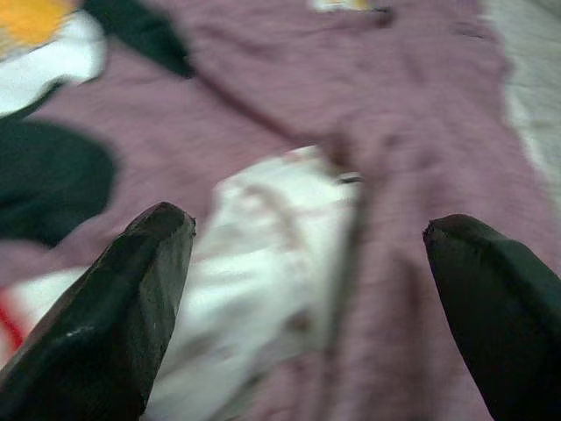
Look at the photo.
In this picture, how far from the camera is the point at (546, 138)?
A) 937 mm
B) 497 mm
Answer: B
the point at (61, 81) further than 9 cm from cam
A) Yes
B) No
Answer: A
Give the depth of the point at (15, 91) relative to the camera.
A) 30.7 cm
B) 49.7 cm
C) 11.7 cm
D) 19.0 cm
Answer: D
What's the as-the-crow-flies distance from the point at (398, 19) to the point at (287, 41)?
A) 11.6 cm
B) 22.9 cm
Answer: B
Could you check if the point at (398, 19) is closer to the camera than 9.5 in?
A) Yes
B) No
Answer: B
